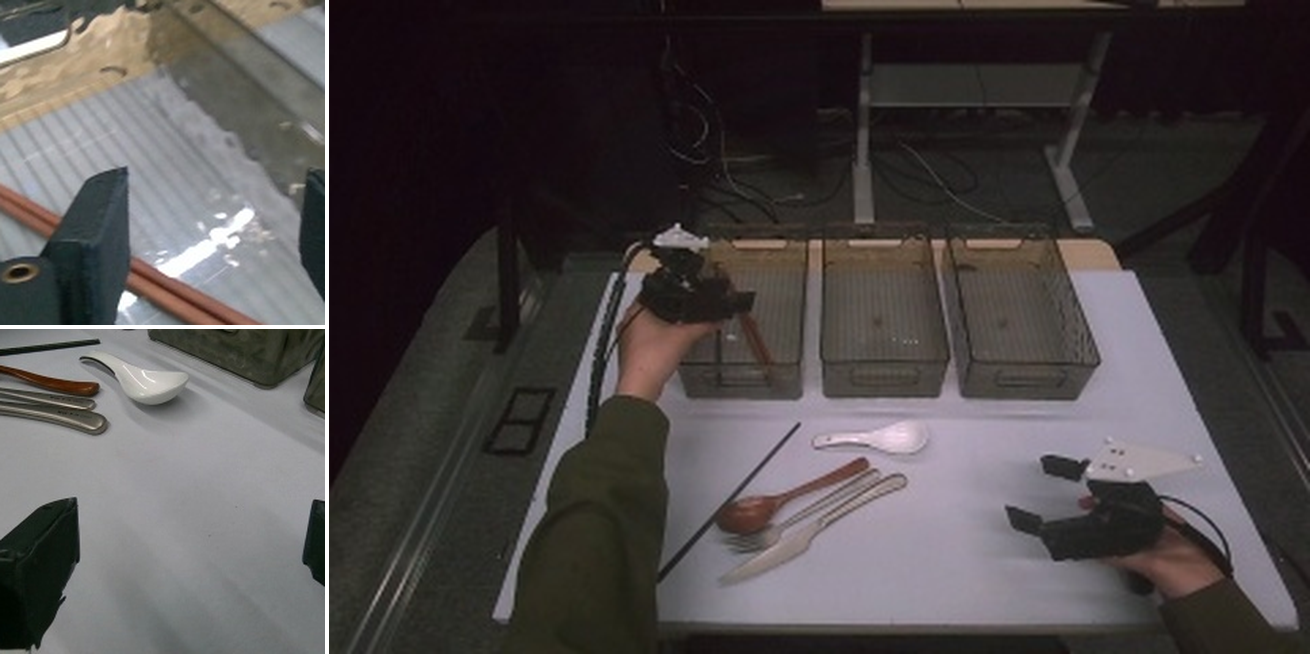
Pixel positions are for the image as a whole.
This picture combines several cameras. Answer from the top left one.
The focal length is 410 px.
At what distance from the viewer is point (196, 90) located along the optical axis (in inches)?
10.29

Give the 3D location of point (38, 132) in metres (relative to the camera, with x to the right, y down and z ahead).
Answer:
(-0.075, -0.018, 0.255)

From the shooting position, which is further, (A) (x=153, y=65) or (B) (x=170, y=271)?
(A) (x=153, y=65)

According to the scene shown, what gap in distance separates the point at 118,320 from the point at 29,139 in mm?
121

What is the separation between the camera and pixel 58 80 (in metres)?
0.270

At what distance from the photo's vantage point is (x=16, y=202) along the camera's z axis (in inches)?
8.50

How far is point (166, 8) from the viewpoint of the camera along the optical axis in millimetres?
252

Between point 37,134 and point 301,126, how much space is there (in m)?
0.154

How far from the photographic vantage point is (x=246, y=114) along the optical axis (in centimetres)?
23.0

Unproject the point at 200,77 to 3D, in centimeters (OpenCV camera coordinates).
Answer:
(2.4, -5.2, 25.3)

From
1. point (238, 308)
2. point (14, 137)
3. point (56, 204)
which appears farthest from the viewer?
point (14, 137)

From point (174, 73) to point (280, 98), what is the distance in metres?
0.089

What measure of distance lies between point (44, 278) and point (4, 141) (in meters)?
0.200

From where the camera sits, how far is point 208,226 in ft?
0.735

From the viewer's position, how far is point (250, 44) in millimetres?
211

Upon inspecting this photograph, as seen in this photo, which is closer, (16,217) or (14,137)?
(16,217)

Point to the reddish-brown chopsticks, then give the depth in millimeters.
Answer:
[158, 282], 194 millimeters

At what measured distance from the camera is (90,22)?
25.6 centimetres
